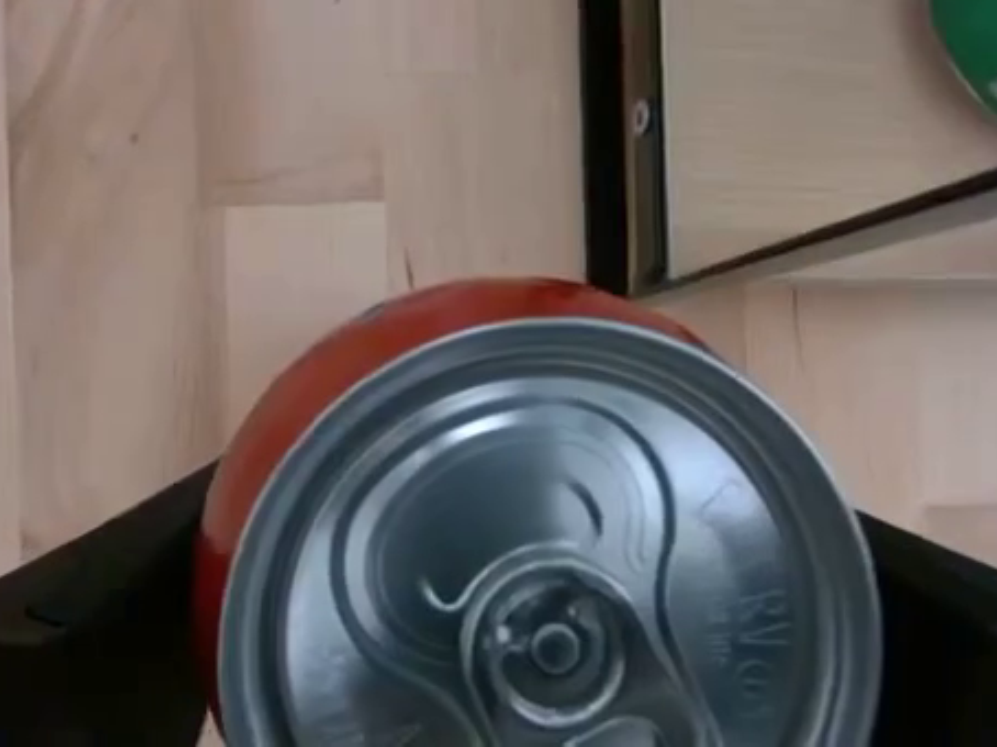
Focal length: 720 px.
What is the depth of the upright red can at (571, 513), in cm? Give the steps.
Real size ≈ 6.5 cm
Edge pixels: (203, 513), (850, 513)
Apparent size = 850 - 203 = 647 px
Distance = focal length · real size / apparent size = 720 · 6.5 / 647 = 7.2 cm
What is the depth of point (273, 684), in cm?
6.5
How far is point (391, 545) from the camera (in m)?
0.066
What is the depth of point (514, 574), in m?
0.066
